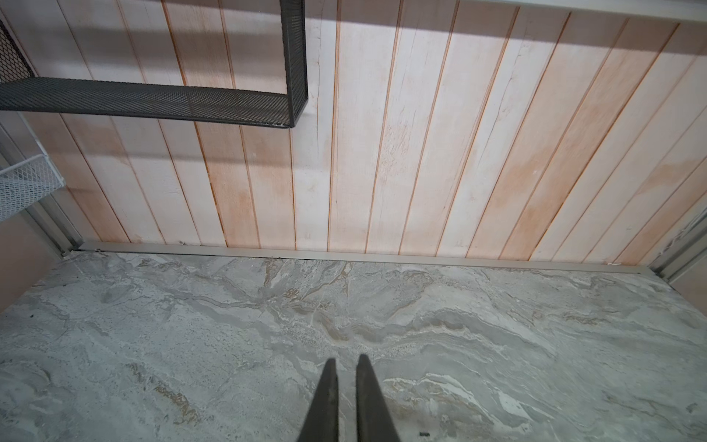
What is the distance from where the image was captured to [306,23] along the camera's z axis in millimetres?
293

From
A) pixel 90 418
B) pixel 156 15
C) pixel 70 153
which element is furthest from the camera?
pixel 70 153

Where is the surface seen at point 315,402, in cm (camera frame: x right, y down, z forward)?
(-0.9, 4.8, 7.2)

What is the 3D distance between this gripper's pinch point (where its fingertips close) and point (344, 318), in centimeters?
28.2

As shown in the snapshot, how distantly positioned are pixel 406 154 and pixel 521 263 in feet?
1.057

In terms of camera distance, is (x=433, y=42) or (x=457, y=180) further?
(x=457, y=180)

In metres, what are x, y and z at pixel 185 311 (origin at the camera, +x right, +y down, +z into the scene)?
(-0.233, 0.115, 0.357)

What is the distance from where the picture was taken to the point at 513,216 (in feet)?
1.442

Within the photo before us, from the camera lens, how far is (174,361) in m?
0.307

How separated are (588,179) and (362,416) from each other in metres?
0.528

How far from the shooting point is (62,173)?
1.299 feet

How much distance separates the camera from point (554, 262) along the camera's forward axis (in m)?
0.499

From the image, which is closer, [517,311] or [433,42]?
[433,42]

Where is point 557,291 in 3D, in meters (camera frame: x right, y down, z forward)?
(0.364, 0.106, 0.427)

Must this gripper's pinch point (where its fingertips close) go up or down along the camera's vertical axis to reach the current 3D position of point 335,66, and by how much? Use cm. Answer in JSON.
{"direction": "up", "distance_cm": 24.2}

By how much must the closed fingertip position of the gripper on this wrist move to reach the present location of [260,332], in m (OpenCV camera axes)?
(-0.120, 0.087, 0.246)

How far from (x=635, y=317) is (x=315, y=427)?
0.592m

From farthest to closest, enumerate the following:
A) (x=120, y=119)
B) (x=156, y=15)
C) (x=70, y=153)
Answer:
1. (x=70, y=153)
2. (x=120, y=119)
3. (x=156, y=15)

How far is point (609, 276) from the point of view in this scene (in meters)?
0.465

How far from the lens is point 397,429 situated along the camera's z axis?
0.271 meters

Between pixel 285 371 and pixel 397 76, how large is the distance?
1.244ft

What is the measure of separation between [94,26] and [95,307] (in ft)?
1.123

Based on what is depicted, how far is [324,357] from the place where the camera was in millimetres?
323

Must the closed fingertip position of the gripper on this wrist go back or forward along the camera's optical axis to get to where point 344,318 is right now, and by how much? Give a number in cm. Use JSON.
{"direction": "forward", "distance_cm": 27.0}

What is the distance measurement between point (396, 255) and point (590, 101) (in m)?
0.346

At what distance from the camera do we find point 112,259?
0.417 m

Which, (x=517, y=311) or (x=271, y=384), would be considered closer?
(x=271, y=384)
